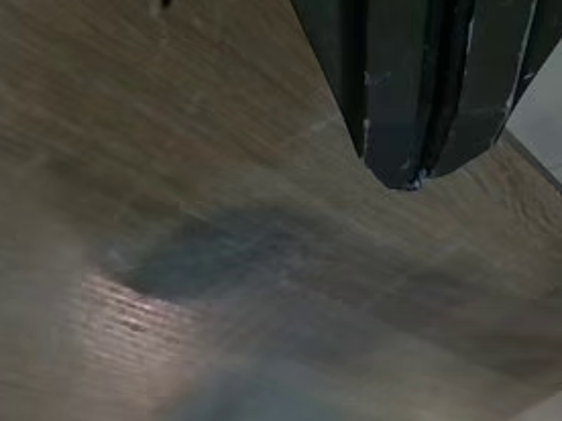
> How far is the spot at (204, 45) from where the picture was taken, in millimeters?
about 156 millimeters
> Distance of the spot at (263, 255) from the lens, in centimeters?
about 21.1 centimeters
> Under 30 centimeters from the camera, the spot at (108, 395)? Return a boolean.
true
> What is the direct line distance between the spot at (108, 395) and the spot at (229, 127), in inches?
about 4.4 inches
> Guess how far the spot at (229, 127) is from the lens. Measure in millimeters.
about 173 millimeters
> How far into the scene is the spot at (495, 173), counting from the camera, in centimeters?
about 20.7 centimeters
